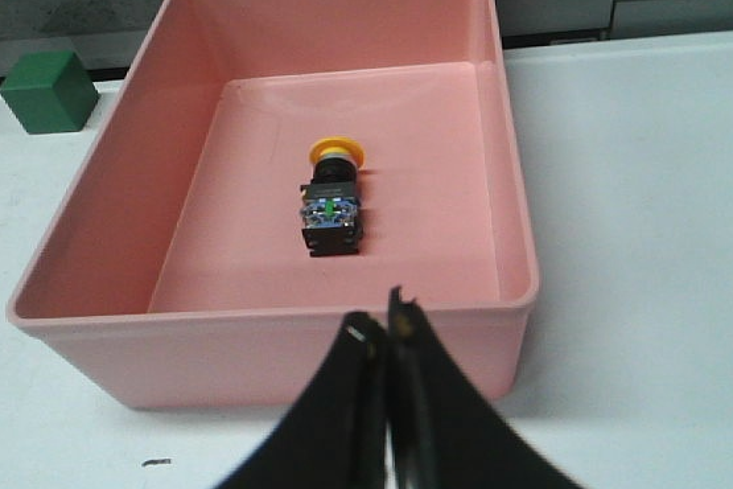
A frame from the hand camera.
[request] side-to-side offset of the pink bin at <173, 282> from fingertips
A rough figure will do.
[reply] The lateral move that lines the hand up with the pink bin at <173, 282> is 13 cm left.
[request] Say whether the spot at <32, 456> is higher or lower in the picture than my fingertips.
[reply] In the picture, the spot at <32, 456> appears lower than the fingertips.
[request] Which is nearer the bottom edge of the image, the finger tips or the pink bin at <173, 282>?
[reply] The finger tips are nearer the bottom of the image than the pink bin at <173, 282>.
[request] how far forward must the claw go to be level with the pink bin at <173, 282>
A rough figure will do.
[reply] The fingertips would draw even with the pink bin at <173, 282> after a forward move of 27 cm.
